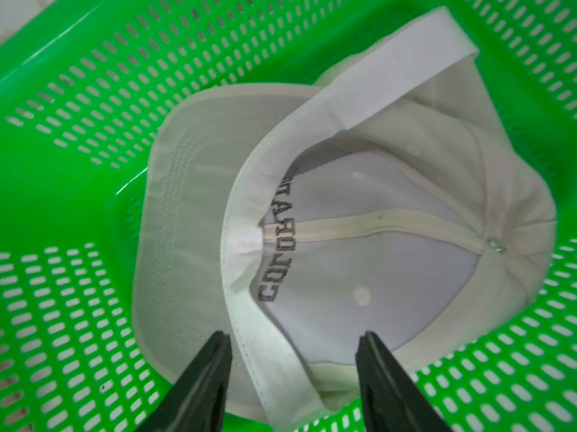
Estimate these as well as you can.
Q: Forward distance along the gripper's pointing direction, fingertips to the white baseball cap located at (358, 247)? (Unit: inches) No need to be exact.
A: Estimated 2 inches.
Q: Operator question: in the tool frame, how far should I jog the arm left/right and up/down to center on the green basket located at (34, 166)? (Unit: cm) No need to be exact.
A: The gripper should go 15 centimetres to the left and 3 centimetres up.
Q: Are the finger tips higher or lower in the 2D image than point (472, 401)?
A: The finger tips are higher in the 2D image.
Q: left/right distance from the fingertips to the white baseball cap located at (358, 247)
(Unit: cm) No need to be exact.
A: About 4 centimetres to the right, I think.
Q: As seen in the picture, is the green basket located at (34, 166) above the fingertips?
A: Yes.
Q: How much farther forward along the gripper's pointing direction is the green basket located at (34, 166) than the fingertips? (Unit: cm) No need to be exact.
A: 8 centimetres along the approach axis.
